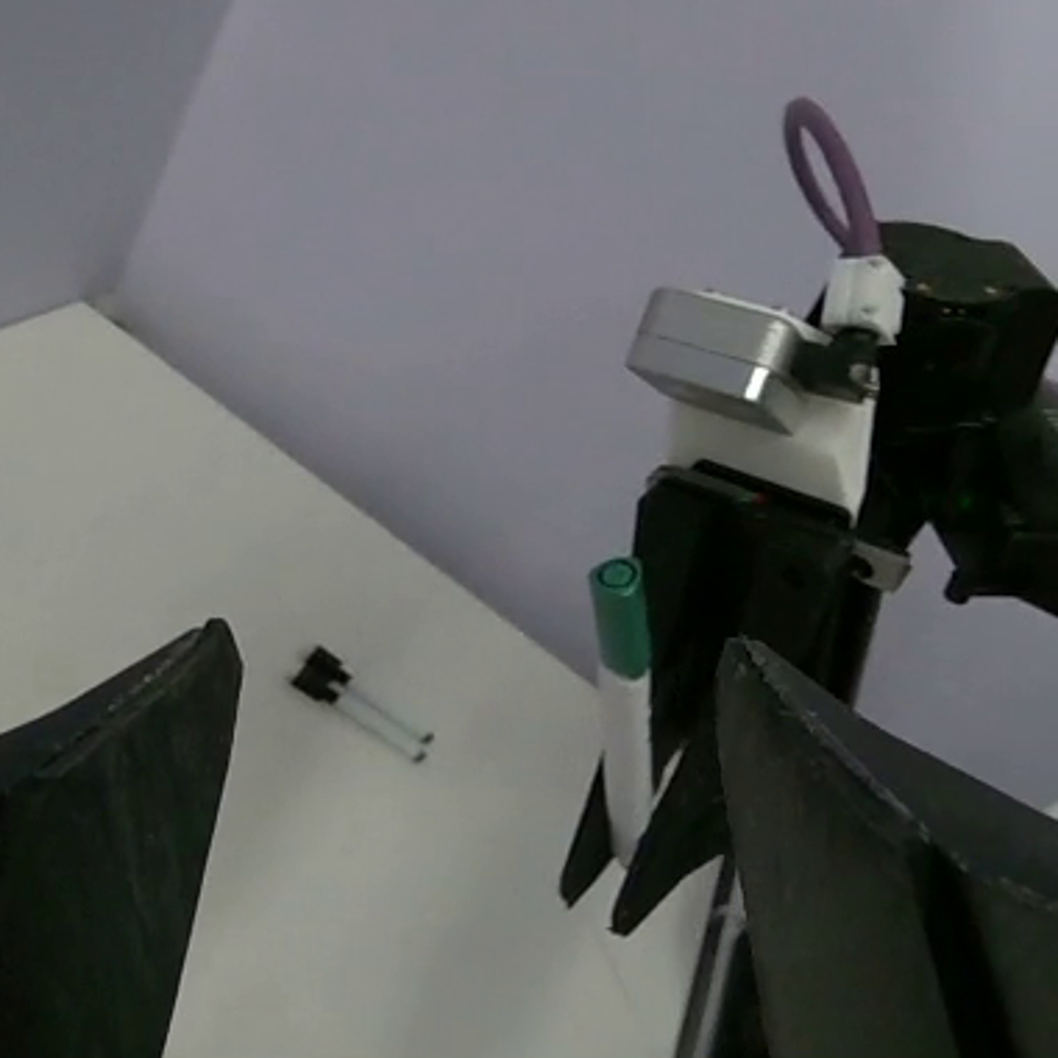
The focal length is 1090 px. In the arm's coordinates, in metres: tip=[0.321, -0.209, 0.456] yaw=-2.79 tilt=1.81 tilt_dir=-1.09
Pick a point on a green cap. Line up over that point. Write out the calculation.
Green cap: at (619, 597)
Spot straight below the gripper: below the picture
Error right in the picture ≈ 0.050 m
Error up in the picture ≈ 0.080 m
Picture right, in the arm's axes = (cos(yaw), sin(yaw)) = (cos(-2.79), sin(-2.79)) = (-0.939, -0.344)
Picture up, in the arm's axes = (-sin(yaw), cos(yaw)) = (0.344, -0.939)
Move = error right × picture right + error up × picture up = 0.050 × (-0.939, -0.344) + 0.080 × (0.344, -0.939) = (-0.019, -0.092) m
New position = tip + move = (0.321, -0.209) + (-0.019, -0.092) = (0.302, -0.301) m
Length of the move = √((-0.019)² + (-0.092)²) = 0.094 m
Lined up before moving (within 0.02 m)? 0.094 ≥ 0.02, so no
